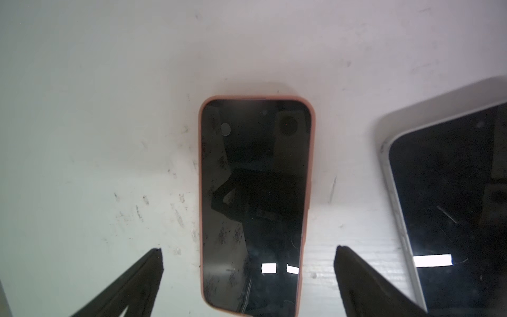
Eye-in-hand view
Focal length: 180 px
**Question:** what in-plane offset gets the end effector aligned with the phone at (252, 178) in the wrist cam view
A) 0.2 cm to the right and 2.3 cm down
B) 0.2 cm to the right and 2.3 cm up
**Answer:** B)

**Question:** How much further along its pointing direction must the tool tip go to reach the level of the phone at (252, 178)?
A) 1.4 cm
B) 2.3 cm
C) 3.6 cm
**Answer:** C)

